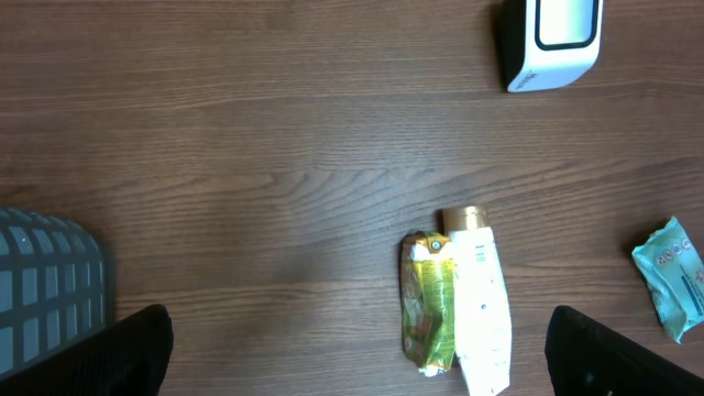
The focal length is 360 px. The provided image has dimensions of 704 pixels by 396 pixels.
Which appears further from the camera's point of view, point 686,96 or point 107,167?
point 686,96

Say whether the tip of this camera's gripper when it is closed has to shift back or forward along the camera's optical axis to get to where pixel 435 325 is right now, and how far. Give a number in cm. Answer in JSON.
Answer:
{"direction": "forward", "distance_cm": 25.9}

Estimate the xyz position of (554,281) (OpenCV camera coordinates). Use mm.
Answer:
(241, 98, 424)

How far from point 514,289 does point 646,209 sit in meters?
0.203

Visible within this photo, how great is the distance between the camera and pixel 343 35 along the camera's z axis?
0.428 metres

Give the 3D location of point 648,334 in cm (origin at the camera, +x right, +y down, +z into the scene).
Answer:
(35.8, 16.5, 42.9)

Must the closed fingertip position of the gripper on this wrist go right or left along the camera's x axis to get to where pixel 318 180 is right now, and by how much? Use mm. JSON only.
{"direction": "left", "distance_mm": 39}

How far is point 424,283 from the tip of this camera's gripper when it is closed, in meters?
0.282

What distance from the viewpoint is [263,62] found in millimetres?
416

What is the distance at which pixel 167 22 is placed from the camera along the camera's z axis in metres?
0.409

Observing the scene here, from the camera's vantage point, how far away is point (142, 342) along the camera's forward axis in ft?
0.268

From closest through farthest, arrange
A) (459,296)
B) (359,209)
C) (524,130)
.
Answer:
(459,296)
(359,209)
(524,130)

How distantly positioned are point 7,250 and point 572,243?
0.530m

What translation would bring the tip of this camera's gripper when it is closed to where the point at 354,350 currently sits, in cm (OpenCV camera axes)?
(0.2, 13.4, 30.0)

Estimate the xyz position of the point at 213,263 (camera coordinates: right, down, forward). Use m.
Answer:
(-0.153, 0.070, 0.390)

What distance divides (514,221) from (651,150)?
211 mm

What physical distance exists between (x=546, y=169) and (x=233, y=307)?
401 mm

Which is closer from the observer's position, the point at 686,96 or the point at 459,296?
the point at 459,296

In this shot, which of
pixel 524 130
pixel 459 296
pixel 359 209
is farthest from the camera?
pixel 524 130

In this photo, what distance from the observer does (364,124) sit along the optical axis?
42.0cm

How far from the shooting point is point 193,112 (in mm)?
403

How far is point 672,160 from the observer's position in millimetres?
454

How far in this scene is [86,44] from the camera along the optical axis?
39.9 centimetres

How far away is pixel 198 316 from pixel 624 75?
59.7 cm

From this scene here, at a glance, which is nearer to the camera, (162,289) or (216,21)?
(162,289)

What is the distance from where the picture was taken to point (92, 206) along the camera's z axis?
0.384 meters

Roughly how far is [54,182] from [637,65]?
71.6 centimetres
